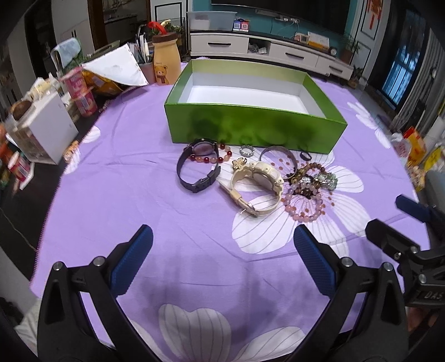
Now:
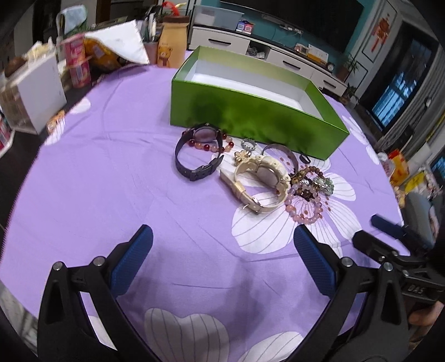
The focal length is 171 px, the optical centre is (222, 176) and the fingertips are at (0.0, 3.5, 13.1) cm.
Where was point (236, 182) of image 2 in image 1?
[232, 190]
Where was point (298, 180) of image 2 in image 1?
[296, 179]
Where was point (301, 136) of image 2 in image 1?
[301, 134]
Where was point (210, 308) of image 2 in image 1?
[214, 303]
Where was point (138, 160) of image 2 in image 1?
[147, 179]
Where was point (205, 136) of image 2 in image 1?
[204, 149]
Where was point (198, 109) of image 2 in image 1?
[197, 123]
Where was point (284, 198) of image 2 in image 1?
[280, 199]
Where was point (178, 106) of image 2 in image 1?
[176, 125]
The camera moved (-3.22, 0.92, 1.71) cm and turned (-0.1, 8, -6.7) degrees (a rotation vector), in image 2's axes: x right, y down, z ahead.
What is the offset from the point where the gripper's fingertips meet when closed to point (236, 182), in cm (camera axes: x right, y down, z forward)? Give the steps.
Same point in image 1: (232, 190)
Lens distortion: small
Without the rotation = (232, 190) rotated by (0.1, -8, 6.7) degrees = (206, 189)
Disparity in x = 206 − 236 = -30 px
Pixels from centre = 206 − 222 = -16 px
Depth = (focal length × move right − pixels from centre × move ahead) ÷ disparity = (171 × (-3.22) − (-16) × 1.71) ÷ (-30) = (-550.62 − (-27.36)) ÷ (-30) = -523.26 ÷ (-30) = 17.4 cm
Right of the camera = (x − centre x) × depth ÷ focal length = (236 − 222) × 17.4 ÷ 171 = 1.4 cm
Down from the camera = (y − centre y) × depth ÷ focal length = (182 − 176) × 17.4 ÷ 171 = 0.6 cm
Offset = (right, down, depth) − fingertips = (1.4, 0.6, 17.4) − (0.0, 3.5, 13.1) = (1.4, -2.9, 4.3) cm
Would the fingertips close on that exact spot? no
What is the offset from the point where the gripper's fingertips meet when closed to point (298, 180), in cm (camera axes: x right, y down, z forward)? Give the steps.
Same point in image 1: (296, 179)
Lens distortion: small
Without the rotation = (296, 179) rotated by (0.1, -8, 6.7) degrees = (268, 185)
Disparity in x = 268 − 298 = -30 px
Pixels from centre = 268 − 222 = 46 px
Depth = (focal length × move right − pixels from centre × move ahead) ÷ disparity = (171 × (-3.22) − 46 × 1.71) ÷ (-30) = (-550.62 − 78.66) ÷ (-30) = -629.28 ÷ (-30) = 21.0 cm
Right of the camera ≈ 9.9 cm
Down from the camera ≈ 0.5 cm
Offset = (right, down, depth) − fingertips = (9.9, 0.5, 21.0) − (0.0, 3.5, 13.1) = (9.9, -3.0, 7.9) cm
Would the fingertips close on that exact spot? no
